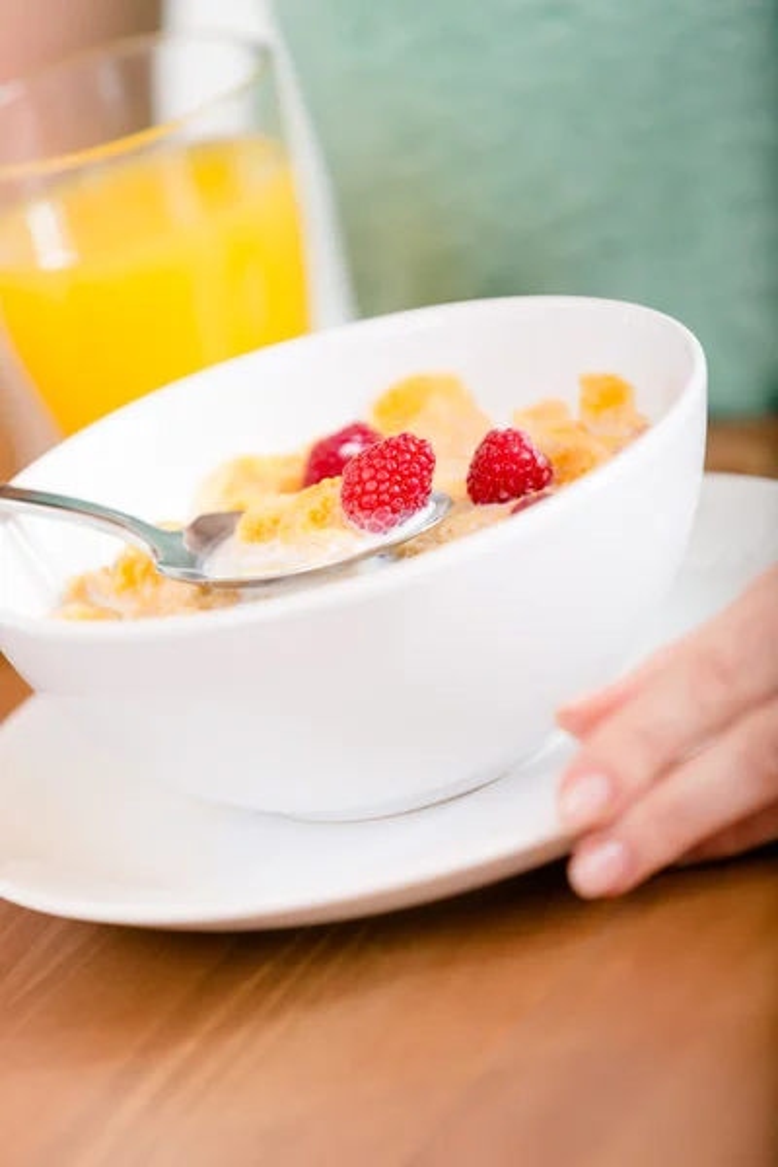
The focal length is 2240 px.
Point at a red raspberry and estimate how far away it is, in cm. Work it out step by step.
Location: (388, 483)
Edges: (351, 520), (428, 442)
Size in pixels = √((428 - 351)² + (520 - 442)²) = 110 px
Real size ≈ 2.1 cm
Distance from the camera = focal length · real size / size in pixels = 2240 · 2.1 / 110 = 42.8 cm
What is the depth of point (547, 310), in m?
0.48
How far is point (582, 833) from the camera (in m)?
0.38
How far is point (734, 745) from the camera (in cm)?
37.5
